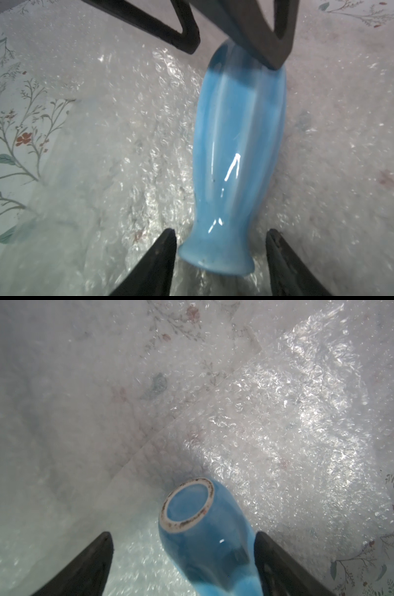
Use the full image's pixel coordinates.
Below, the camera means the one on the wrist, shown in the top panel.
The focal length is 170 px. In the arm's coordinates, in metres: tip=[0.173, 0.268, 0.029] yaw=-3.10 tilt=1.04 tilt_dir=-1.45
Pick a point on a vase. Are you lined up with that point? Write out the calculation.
Vase: at (239, 153)
Spot straight below the gripper: (221, 239)
Gap right in the image ~ 0.014 m
Gap up in the image ~ 0.032 m
Image right, in the arm's axes = (cos(yaw), sin(yaw)) = (cos(-3.10), sin(-3.10)) = (-0.999, -0.042)
Image up, in the arm's axes = (-sin(yaw), cos(yaw)) = (0.042, -0.999)
Move = gap right * image right + gap up * image up = 0.014 * (-0.999, -0.042) + 0.032 * (0.042, -0.999) = (-0.013, -0.033) m
New position = tip + move = (0.173, 0.268) + (-0.013, -0.033) = (0.160, 0.235) m
Distance to move = sqrt((-0.013)**2 + (-0.033)**2) = 0.035 m
Lined up (within 0.02 m)? 0.035 >= 0.02, so no
